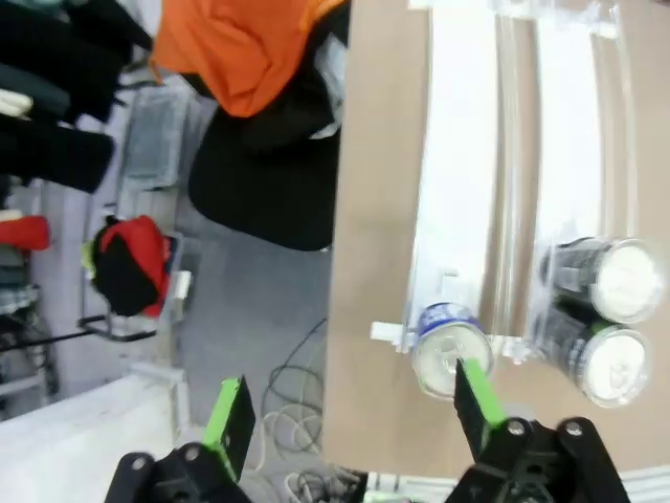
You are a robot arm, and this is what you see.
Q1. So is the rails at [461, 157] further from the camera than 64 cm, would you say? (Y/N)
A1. N.

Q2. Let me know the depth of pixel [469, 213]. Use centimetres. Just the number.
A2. 35.1

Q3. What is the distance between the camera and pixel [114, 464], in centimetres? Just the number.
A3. 109.4

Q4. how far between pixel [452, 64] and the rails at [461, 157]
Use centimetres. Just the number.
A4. 10.4

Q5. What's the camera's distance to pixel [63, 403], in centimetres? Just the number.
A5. 111.1

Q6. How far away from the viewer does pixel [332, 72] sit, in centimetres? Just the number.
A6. 72.7

